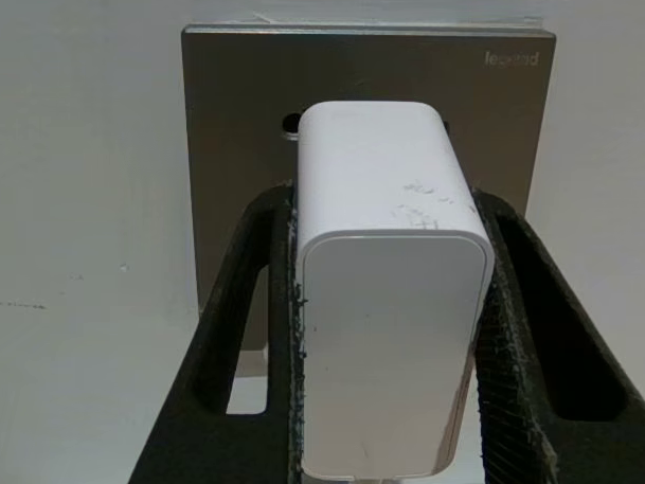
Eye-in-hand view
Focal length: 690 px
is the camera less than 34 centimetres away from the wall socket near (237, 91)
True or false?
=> True.
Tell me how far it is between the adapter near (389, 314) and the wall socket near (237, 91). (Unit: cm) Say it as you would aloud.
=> Eight centimetres.
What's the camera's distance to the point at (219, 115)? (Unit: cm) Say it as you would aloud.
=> Seventeen centimetres.
